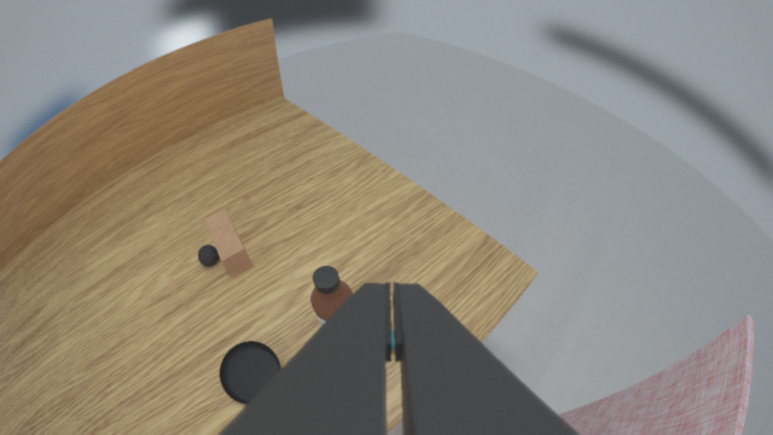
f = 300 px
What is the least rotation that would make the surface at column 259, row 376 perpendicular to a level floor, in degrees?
90°
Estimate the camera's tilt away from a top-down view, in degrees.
43°
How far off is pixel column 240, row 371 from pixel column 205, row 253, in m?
0.229 m
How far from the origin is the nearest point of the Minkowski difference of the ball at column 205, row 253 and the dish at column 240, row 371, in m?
0.177 m
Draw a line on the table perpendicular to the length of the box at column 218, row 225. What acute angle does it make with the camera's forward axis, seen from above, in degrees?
52°
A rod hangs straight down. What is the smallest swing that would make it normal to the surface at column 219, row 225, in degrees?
0°
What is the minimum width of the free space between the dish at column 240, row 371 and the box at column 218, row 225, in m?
0.140 m
